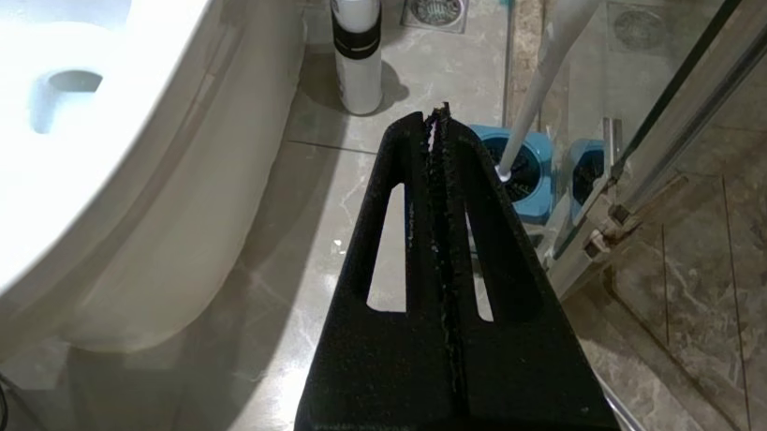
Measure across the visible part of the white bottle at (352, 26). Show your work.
Physical size ≈ 5.8 cm
Edge pixels: (333, 26), (381, 27)
Apparent size = √((381 − 333)² + (27 − 26)²) = 48 px
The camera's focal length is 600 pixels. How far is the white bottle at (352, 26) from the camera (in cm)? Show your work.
Distance from the camera = focal length × physical size / apparent size = 600 × 5.8 / 48 = 72.5 cm
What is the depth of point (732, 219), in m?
0.76
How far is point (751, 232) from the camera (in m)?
0.74
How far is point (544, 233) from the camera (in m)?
0.61
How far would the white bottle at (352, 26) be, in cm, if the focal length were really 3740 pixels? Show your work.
Distance from the camera = focal length × physical size / apparent size = 3740 × 5.8 / 48 = 451.9 cm
